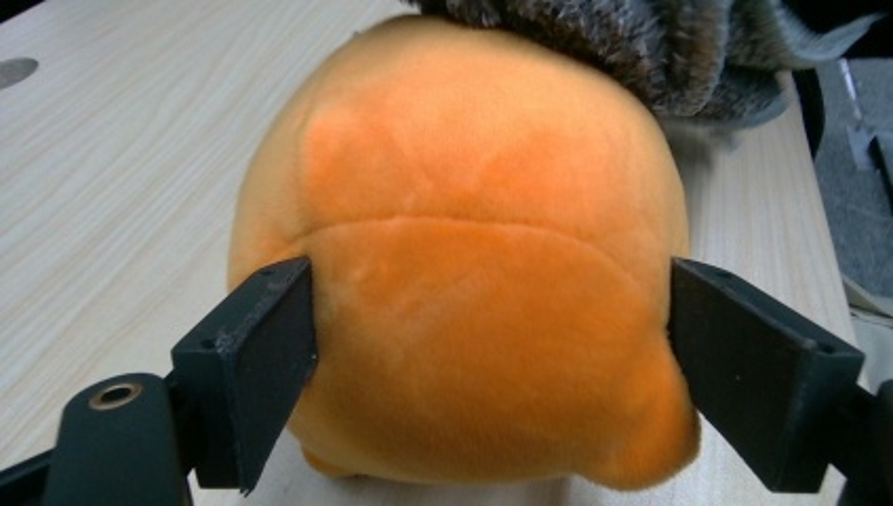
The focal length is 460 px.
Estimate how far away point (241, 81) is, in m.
0.30
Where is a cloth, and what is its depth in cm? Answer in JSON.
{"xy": [696, 53], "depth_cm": 11.4}
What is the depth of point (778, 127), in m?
0.23
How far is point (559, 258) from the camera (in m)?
0.07
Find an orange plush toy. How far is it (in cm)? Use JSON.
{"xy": [464, 176], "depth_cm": 7.7}
